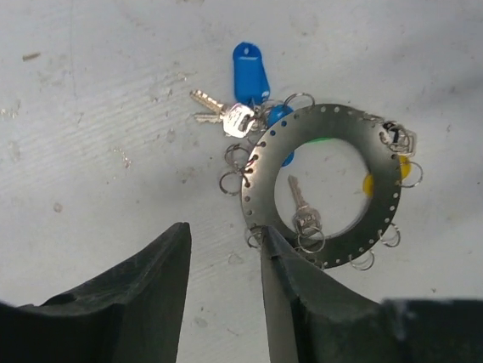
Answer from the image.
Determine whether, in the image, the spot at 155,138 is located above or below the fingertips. above
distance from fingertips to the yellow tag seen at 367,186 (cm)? 20.8
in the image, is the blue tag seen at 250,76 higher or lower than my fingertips higher
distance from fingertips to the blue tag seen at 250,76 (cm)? 17.0
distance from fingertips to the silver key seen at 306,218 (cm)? 17.3
